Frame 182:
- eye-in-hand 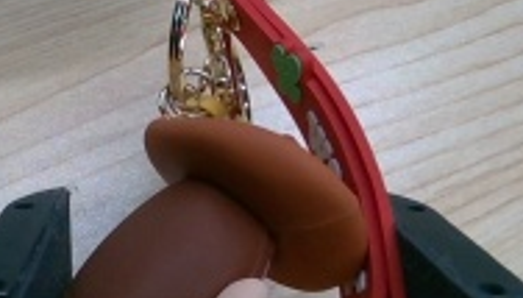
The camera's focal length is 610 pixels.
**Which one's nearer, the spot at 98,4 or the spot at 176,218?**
the spot at 176,218

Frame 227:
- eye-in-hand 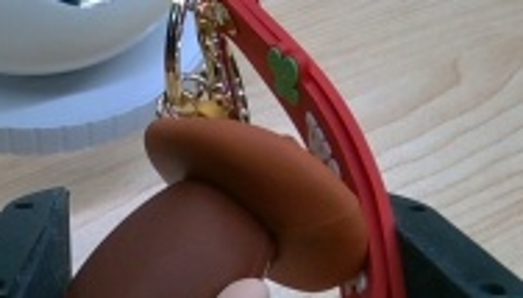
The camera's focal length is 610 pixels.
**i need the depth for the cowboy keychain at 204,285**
about 3.1 inches

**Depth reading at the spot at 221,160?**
about 3.4 inches

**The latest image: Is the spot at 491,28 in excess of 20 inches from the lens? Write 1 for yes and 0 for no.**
0

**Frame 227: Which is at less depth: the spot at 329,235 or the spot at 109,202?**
the spot at 329,235

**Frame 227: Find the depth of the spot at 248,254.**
about 3.3 inches

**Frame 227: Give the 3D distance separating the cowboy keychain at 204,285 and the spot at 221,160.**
about 0.7 inches

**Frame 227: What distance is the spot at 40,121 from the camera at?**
about 8.6 inches

